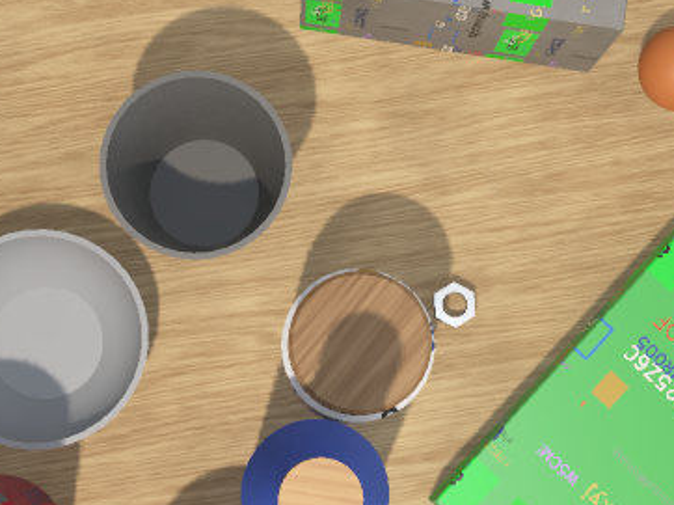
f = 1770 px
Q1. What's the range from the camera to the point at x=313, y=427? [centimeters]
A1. Approximately 71.0 cm.

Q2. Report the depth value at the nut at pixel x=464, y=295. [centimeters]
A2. Looks like 85.7 cm.

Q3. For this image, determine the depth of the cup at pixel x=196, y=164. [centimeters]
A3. Roughly 86.6 cm from the viewpoint.

